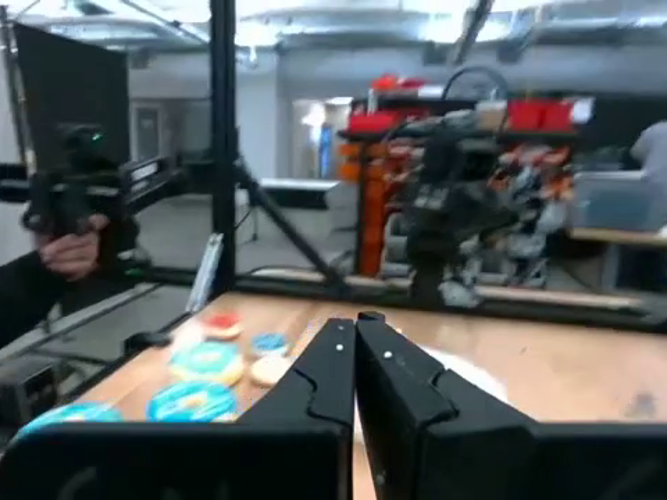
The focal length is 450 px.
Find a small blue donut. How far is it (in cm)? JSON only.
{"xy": [268, 342], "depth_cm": 59.1}
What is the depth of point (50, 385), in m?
0.433
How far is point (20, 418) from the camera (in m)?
0.401
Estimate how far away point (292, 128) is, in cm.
467.2
